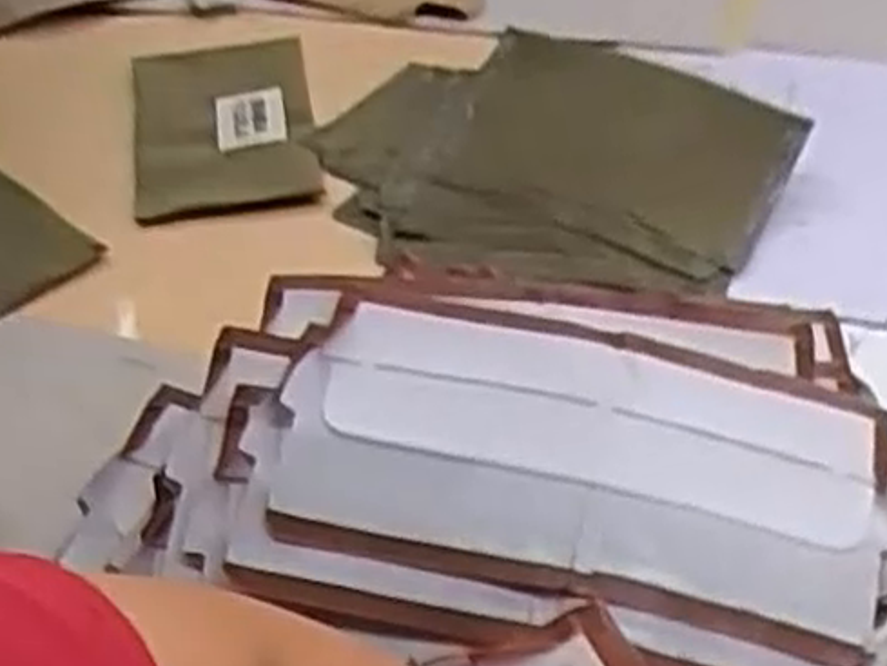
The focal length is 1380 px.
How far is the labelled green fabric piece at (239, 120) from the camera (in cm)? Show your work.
Edge pixels: (132, 142), (312, 119)
Physical size ≈ 11.2 cm
Size in pixels = √((312 − 132)² + (142 − 119)²) = 181 px
Distance = focal length × physical size ÷ size in pixels = 1380 × 11.2 ÷ 181 = 85.4 cm
